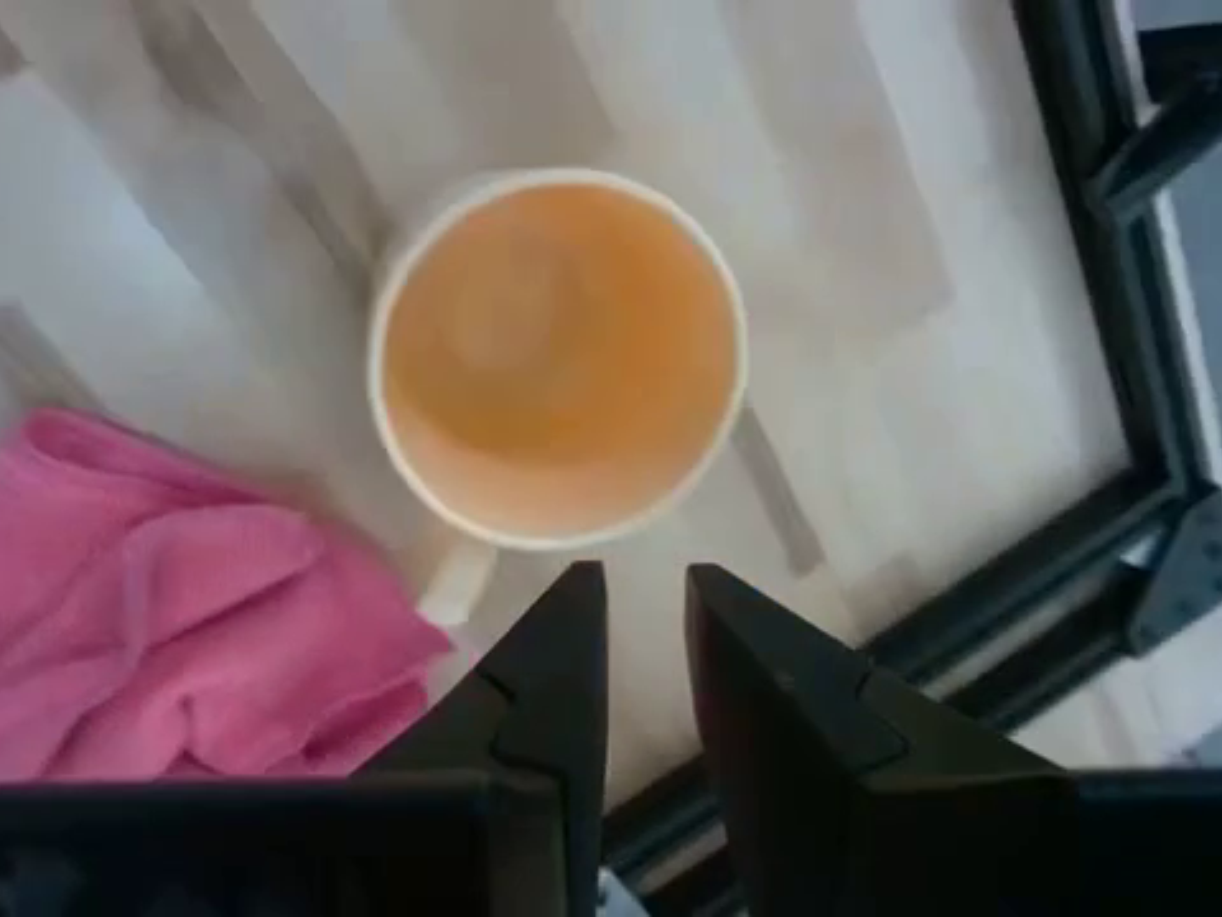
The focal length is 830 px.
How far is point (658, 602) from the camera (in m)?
0.32
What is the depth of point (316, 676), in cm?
27.3
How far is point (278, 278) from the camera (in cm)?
24.8
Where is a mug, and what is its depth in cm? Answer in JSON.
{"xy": [558, 347], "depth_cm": 27.4}
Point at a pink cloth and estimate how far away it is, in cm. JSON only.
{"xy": [159, 632], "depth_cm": 24.5}
